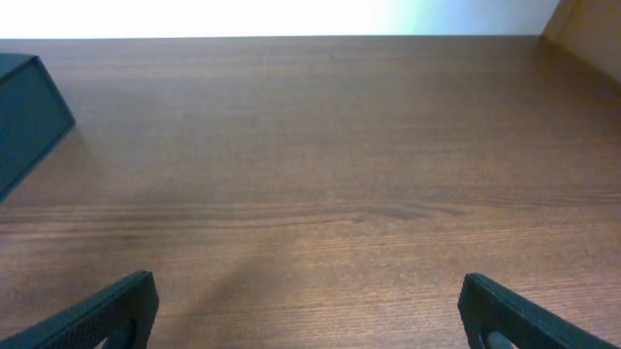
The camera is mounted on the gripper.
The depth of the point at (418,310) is 0.23 metres.
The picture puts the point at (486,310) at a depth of 0.08 metres.
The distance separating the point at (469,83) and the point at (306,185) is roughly 0.33 metres.
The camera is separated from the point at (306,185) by 0.31 metres.
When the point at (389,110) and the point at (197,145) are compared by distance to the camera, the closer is the point at (197,145).
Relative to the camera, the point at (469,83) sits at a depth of 0.47 metres.
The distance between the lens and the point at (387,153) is 0.35 metres.
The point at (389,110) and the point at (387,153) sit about 0.09 metres from each other.
